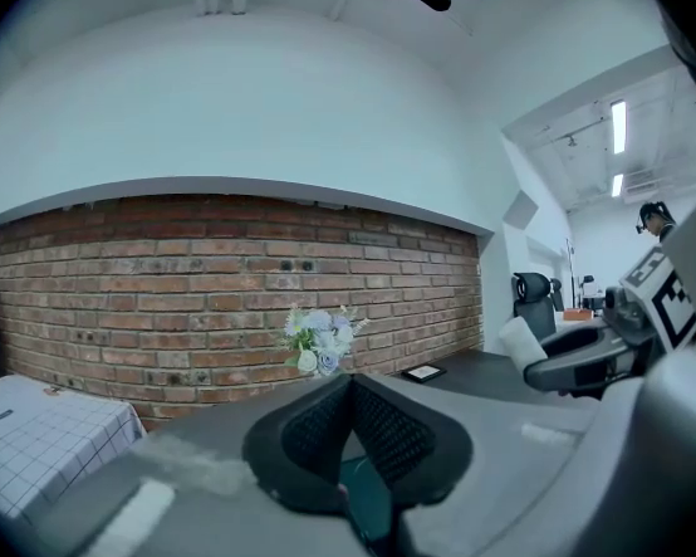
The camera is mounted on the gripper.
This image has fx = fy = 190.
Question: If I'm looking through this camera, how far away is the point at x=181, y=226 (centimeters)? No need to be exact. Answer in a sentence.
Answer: The estimated depth of the point at x=181, y=226 from the camera is 47 centimeters.

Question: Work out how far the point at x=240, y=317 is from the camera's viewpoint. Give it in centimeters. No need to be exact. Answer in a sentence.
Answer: In camera coordinates, the point at x=240, y=317 has a depth of 53 centimeters.

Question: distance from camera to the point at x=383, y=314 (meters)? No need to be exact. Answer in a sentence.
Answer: The point at x=383, y=314 has a depth from the camera of 0.73 meters.

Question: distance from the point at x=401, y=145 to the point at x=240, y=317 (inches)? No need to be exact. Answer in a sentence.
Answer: Measured point to point, the point at x=401, y=145 and the point at x=240, y=317 are 35 inches apart.

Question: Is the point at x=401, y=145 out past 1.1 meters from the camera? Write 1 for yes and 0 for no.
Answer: 0

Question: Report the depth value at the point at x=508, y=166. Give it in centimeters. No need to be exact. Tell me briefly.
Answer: The point at x=508, y=166 is at a depth of 80 centimeters.

